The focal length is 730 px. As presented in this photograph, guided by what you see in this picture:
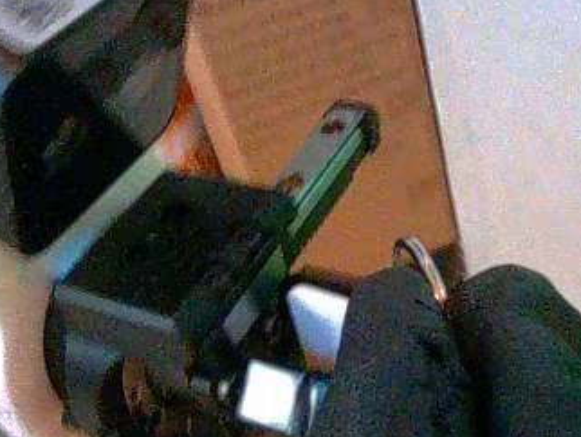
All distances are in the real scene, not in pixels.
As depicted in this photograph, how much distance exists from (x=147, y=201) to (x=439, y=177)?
1.683ft

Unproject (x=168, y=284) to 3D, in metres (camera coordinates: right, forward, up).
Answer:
(-0.021, 0.130, -0.011)

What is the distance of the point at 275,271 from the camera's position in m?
0.141

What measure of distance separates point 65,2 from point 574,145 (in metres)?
0.387

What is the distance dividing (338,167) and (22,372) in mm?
79

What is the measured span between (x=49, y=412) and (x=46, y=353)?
0.041 ft

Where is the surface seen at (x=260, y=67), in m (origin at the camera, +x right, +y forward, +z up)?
(-0.022, 0.563, 0.115)

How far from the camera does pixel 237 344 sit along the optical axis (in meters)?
0.132

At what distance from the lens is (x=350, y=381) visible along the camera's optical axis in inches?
2.70

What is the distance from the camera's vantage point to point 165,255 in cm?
13.7

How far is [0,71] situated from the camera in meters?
0.097

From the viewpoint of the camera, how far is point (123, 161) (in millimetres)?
137

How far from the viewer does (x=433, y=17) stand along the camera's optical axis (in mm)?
557

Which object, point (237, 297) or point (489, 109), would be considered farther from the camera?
point (489, 109)

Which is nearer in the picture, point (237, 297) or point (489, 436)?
point (489, 436)

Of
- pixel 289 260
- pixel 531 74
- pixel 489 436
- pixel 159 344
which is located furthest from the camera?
pixel 531 74

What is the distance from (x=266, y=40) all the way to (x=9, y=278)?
1.475 feet

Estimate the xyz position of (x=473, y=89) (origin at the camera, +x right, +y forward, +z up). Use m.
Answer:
(0.140, 0.542, 0.099)

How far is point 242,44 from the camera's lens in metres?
0.554

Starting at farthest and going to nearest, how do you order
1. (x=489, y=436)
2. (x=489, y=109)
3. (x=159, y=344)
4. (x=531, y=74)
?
(x=489, y=109) → (x=531, y=74) → (x=159, y=344) → (x=489, y=436)

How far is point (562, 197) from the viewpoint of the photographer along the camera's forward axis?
1.554 ft

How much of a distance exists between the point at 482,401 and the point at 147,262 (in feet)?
0.267

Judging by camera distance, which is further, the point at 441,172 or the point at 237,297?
the point at 441,172
